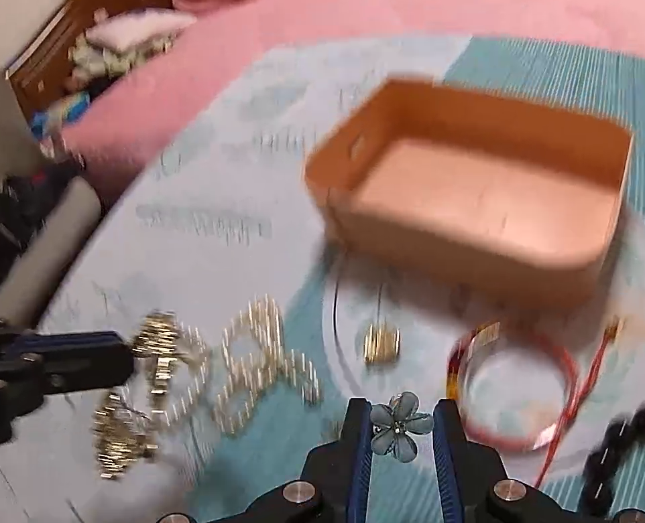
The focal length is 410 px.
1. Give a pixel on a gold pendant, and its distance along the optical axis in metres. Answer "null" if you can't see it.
(381, 347), 0.19 m
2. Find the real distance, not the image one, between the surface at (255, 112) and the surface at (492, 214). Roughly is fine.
0.23 m
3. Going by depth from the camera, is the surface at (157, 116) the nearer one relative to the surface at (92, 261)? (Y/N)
N
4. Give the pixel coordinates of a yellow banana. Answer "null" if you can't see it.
null
